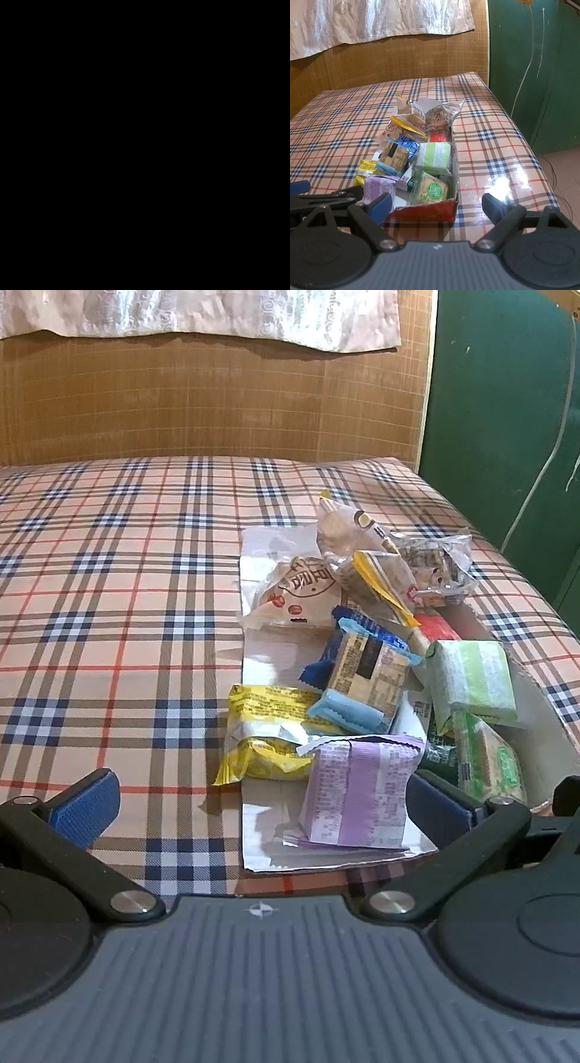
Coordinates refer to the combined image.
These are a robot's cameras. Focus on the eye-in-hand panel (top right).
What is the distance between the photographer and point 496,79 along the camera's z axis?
2.989 ft

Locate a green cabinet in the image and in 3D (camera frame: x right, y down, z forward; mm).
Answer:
(550,78), at (444, -268, 511)

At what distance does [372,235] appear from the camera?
59 millimetres

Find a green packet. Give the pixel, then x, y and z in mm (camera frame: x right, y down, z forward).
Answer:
(436, 156), at (2, 18, 266)

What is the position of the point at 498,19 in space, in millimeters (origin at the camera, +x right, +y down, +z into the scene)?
(346, -700, 694)

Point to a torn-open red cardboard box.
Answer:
[425, 212]

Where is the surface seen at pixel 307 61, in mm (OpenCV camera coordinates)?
(-781, -534, 721)

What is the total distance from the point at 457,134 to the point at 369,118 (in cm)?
28.0

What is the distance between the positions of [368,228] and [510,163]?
1.043 feet

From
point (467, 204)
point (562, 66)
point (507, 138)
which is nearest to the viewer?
point (467, 204)

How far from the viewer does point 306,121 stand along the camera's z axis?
0.544 meters

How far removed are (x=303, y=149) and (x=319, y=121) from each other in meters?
0.151

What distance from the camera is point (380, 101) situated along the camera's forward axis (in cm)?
59.8

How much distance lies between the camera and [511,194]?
0.264 m

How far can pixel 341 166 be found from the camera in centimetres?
34.9

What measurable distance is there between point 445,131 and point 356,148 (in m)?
0.224

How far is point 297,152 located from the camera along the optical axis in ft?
1.305

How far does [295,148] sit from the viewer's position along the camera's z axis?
1.369 ft

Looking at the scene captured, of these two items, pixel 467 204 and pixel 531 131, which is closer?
pixel 467 204

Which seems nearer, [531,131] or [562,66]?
[562,66]
